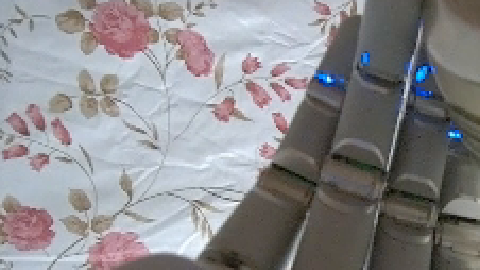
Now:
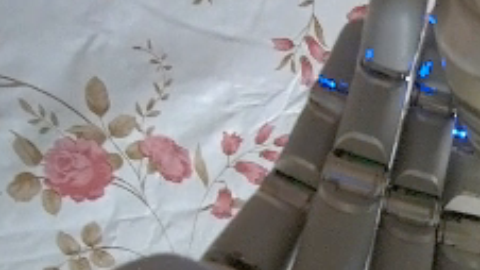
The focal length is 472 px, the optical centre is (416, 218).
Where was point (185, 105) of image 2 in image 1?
[227, 19]
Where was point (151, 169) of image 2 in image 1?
[179, 55]
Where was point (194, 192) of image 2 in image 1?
[205, 89]
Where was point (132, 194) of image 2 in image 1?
[155, 68]
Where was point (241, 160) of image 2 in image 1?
[253, 81]
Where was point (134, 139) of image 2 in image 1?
[175, 26]
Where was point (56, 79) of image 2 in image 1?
out of view
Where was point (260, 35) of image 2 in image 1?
out of view
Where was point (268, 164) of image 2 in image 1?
[273, 95]
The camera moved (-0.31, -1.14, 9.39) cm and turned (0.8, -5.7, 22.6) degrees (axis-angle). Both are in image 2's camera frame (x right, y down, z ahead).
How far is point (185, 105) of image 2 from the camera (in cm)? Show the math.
Same point in image 1: (227, 19)
Lens distortion: small, but non-square pixels can throw off triangulation
Depth by eye ~ 39.4 cm
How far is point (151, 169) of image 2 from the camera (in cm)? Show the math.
Same point in image 1: (179, 55)
Lens distortion: small, but non-square pixels can throw off triangulation
Depth by eye ~ 39.9 cm
